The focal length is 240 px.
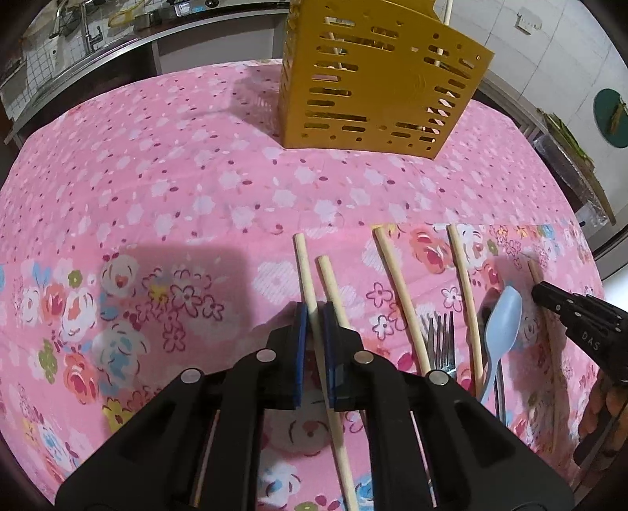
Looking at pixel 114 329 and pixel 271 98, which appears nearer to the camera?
pixel 114 329

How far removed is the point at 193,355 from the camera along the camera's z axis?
0.10 meters

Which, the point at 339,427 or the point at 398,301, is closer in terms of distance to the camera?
the point at 339,427

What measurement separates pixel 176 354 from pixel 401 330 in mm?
124

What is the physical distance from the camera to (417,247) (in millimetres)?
154

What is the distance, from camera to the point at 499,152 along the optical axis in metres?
0.27

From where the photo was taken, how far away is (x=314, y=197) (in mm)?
159

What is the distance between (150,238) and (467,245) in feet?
0.74

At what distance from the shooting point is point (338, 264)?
14.0 centimetres

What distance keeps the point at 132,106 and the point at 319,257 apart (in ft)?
0.94

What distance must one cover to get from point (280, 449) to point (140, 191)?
18.6cm

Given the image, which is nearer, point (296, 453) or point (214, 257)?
point (296, 453)

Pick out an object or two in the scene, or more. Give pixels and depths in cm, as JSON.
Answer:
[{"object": "light blue spoon", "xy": [502, 326], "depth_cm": 12.8}, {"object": "pink floral cloth", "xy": [157, 177], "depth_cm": 14.7}, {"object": "yellow slotted utensil holder", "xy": [377, 87], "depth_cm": 13.9}, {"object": "metal fork", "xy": [445, 360], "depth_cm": 12.2}, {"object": "pale wooden chopstick", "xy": [304, 267], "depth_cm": 13.4}]

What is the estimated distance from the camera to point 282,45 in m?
0.82

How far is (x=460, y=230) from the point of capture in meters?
0.17

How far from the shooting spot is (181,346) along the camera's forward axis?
105 millimetres

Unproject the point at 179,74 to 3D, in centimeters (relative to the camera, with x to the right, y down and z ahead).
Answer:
(-18.3, -23.9, 22.6)

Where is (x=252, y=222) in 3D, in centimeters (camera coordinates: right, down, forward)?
(-3.7, -1.7, 14.3)
